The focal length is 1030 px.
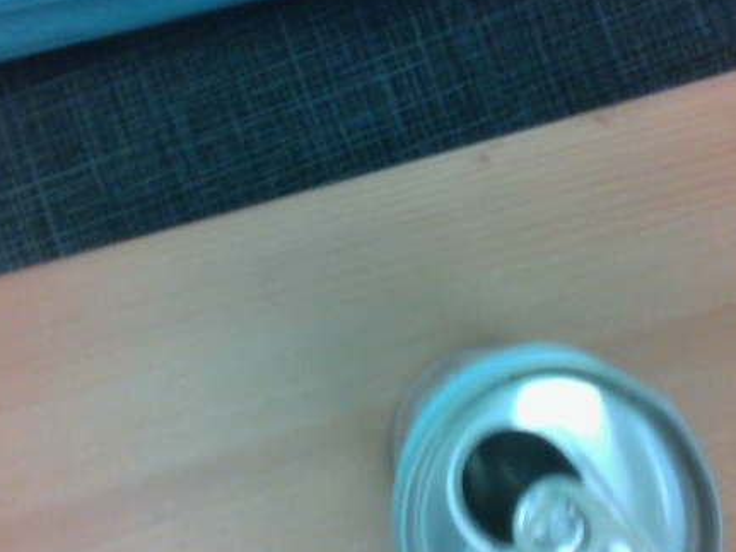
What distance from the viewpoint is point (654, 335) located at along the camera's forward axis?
314 millimetres

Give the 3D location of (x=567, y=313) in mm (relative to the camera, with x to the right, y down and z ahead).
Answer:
(61, 11, 314)

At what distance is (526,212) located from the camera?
318mm

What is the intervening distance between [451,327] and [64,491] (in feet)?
0.410

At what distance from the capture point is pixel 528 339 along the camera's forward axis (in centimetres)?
31.4

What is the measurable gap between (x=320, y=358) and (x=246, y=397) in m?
0.025

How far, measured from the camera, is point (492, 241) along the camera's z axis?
12.48 inches

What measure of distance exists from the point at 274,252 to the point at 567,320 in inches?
3.61

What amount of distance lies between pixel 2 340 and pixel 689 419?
0.207 m

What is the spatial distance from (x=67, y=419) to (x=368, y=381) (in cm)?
9.0

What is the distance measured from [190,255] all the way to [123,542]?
0.087 m

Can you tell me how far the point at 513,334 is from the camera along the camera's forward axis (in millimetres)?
314

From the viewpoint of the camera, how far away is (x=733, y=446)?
1.016ft

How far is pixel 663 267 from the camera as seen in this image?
0.316 m

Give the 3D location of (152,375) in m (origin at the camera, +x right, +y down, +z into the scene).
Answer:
(-0.065, 0.030, 0.312)

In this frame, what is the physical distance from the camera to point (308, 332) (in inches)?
12.34

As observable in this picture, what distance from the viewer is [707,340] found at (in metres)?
0.314

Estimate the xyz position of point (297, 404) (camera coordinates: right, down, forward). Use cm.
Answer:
(-2.1, 3.9, 31.1)
